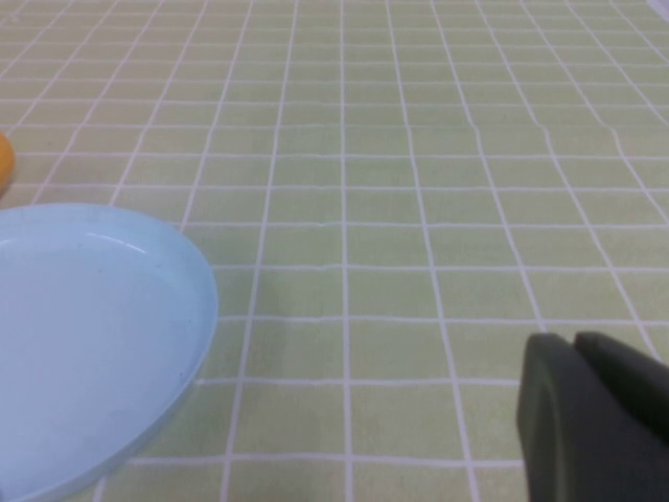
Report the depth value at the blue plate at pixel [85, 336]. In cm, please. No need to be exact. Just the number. 29
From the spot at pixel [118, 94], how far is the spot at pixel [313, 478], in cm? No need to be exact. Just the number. 35
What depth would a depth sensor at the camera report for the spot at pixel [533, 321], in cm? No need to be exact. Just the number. 31
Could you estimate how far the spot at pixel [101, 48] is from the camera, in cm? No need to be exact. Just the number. 54
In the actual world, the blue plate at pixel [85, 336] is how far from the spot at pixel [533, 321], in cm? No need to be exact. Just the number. 21
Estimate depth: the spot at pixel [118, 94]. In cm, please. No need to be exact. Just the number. 48
